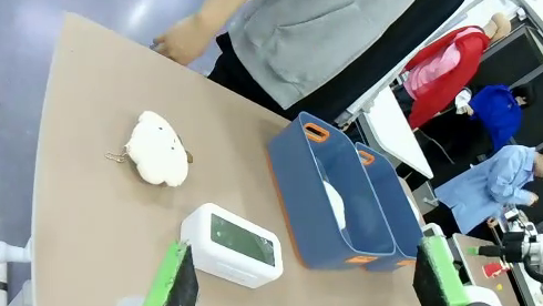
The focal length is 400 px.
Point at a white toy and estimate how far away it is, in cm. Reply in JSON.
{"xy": [156, 150], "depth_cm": 46.3}
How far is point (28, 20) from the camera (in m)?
1.325
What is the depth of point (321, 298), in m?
0.624
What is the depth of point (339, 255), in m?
0.612
